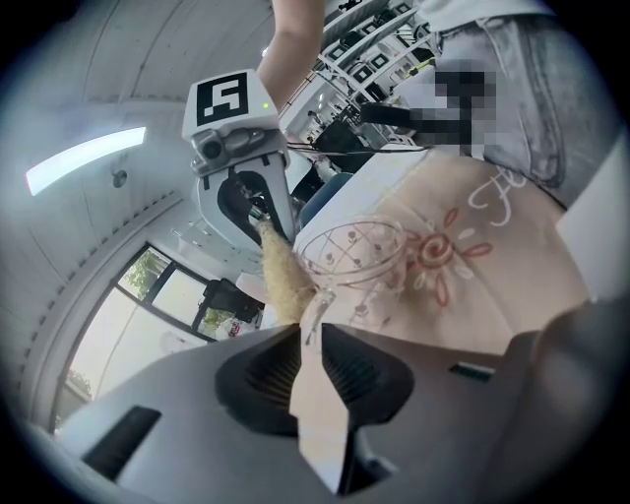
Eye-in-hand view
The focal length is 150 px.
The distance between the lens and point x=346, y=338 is 3 inches.
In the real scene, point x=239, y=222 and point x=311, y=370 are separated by 9 inches, point to point.
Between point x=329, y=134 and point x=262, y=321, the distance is 86 inches.
